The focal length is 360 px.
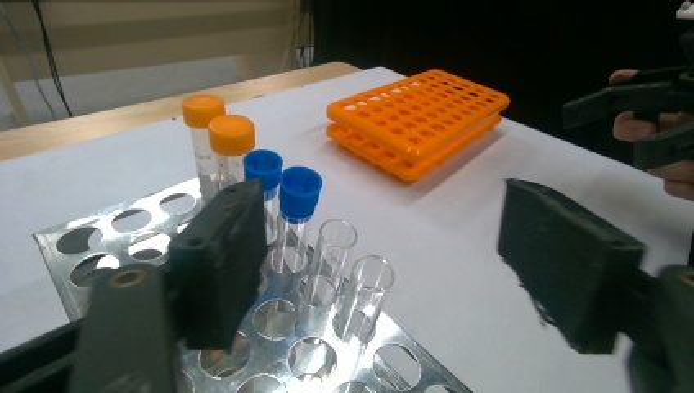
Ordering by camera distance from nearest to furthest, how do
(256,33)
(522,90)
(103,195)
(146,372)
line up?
(146,372), (103,195), (522,90), (256,33)

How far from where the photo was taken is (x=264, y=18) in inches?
65.49

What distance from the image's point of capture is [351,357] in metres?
0.140

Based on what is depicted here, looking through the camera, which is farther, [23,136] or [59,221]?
[23,136]

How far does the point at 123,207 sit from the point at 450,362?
21.1 centimetres

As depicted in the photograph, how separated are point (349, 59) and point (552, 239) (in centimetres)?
154.6

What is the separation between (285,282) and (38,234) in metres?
0.120

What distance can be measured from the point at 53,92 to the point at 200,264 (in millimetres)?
1623

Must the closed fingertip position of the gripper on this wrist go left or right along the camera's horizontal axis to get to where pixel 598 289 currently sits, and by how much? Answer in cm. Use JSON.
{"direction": "right", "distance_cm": 3.9}

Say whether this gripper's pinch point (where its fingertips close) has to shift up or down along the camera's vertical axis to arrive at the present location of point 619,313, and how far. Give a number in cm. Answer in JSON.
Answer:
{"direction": "down", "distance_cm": 2.1}

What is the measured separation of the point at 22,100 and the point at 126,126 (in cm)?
120.1

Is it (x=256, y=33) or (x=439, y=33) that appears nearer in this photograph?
(x=439, y=33)

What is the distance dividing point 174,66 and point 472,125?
4.930ft

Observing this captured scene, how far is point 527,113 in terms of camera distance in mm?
1060

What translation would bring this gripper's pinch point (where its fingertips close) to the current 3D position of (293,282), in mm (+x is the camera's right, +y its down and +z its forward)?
(-34, 38, 53)

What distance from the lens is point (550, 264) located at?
0.082 meters

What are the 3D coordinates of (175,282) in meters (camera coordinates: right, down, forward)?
(-0.034, 0.017, 0.070)

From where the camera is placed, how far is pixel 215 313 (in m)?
0.072

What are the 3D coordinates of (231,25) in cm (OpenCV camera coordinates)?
(-51.5, -76.7, 158.3)

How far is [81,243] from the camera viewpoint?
16.6 centimetres

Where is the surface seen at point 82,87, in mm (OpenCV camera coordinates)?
(-997, -412, 1330)

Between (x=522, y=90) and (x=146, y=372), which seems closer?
(x=146, y=372)

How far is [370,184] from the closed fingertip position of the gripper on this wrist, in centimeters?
25.1

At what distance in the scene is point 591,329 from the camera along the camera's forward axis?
7.1 cm

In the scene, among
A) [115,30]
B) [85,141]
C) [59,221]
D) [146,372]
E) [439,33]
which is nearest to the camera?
[146,372]

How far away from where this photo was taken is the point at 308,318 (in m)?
0.150

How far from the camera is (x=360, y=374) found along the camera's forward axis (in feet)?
0.442
